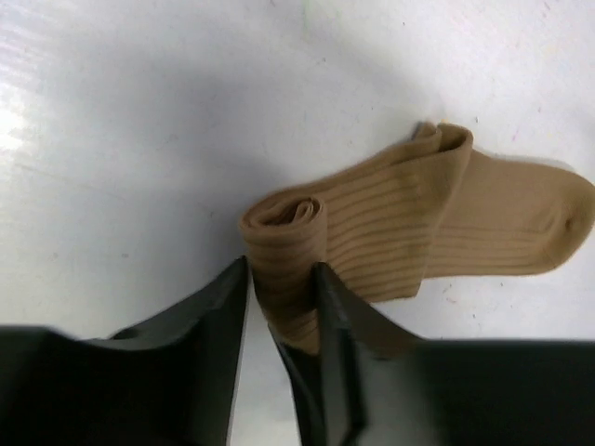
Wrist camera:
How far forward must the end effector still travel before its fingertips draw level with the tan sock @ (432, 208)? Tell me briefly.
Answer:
About 0.036 meters.
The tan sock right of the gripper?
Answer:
Yep
